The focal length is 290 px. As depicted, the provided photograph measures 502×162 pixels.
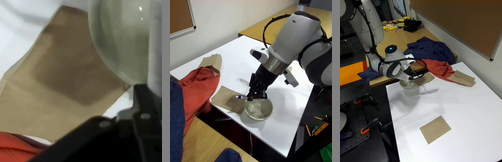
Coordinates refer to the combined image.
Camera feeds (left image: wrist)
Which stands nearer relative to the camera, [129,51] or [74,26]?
[129,51]

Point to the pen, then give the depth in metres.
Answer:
[159,24], 0.152 metres

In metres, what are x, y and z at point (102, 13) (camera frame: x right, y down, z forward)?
(0.014, -0.042, 0.178)

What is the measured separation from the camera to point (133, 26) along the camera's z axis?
0.207 m

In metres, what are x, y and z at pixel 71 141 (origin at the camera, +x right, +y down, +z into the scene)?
(-0.003, 0.023, 0.110)

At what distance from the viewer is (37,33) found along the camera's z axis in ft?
0.817

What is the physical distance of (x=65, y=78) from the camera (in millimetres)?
283

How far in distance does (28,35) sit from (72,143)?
0.161 m

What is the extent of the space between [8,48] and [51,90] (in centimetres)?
6.2

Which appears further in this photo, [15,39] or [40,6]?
[15,39]

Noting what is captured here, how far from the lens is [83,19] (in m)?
0.236

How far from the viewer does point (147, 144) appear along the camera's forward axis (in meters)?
0.099

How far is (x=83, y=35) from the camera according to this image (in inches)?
9.74

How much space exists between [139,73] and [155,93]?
0.119 ft

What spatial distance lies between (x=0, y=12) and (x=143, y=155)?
0.186 m

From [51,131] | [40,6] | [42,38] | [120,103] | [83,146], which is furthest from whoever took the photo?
[51,131]

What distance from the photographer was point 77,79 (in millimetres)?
283

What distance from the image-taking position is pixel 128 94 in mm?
296
